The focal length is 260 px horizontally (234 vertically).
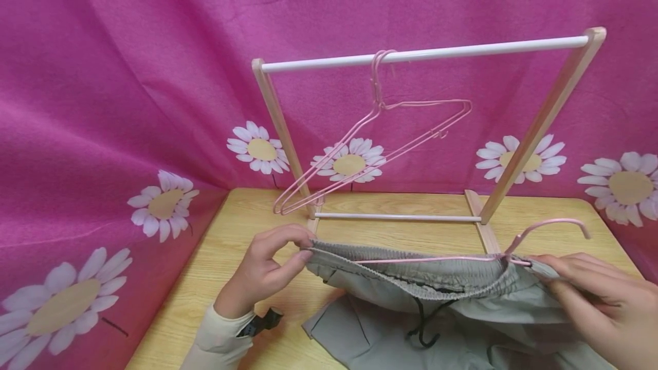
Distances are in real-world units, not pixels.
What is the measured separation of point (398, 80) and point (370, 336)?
1.754 ft

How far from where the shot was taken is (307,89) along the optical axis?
488 millimetres

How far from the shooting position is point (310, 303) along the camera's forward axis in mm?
543

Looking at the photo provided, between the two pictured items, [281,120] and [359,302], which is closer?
[281,120]

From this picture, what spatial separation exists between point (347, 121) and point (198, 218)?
0.457m

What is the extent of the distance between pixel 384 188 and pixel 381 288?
400 millimetres

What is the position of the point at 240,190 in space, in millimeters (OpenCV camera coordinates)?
(-270, 19, 821)

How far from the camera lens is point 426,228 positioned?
65.0 cm

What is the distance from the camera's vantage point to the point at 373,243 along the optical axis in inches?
25.04

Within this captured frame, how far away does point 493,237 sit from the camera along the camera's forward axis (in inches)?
23.28

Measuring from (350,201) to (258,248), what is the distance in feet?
1.464

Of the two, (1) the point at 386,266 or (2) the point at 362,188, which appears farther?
(2) the point at 362,188

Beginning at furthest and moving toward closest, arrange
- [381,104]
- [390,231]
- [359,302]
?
[390,231]
[359,302]
[381,104]

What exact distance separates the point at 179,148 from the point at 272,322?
42.4 cm

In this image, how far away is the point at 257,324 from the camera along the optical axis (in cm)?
38.1

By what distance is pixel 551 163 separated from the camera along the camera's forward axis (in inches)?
22.64

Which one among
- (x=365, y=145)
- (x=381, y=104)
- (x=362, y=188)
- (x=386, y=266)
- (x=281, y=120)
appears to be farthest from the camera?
(x=362, y=188)

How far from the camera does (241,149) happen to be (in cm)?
65.8

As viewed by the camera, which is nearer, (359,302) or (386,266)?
(386,266)

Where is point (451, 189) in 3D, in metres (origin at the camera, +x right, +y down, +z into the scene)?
(0.350, 0.013, 0.712)

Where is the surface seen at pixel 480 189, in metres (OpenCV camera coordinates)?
(0.425, 0.012, 0.702)

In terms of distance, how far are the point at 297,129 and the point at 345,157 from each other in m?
0.148

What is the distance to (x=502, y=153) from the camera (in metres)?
0.596
